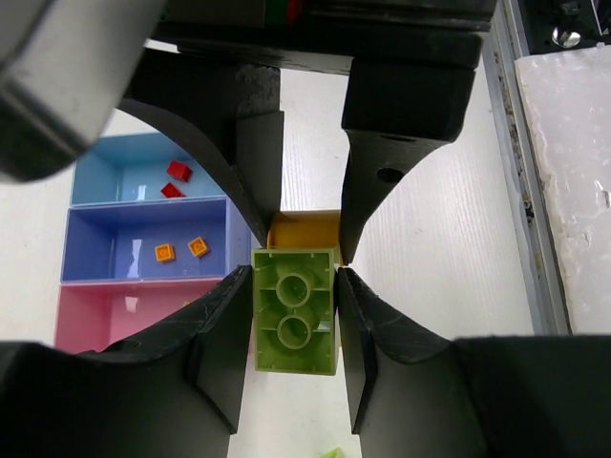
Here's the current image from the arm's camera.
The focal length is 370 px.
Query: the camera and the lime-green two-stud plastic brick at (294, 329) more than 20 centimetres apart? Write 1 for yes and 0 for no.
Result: 0
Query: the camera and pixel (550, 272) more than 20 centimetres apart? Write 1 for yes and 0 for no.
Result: 1
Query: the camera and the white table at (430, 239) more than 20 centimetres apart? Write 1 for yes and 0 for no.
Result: 1
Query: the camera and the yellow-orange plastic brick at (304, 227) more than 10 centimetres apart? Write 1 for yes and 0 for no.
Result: 1
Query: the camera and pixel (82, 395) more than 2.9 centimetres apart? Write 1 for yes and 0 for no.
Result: 1
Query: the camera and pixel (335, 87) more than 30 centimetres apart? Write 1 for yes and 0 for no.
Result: 1
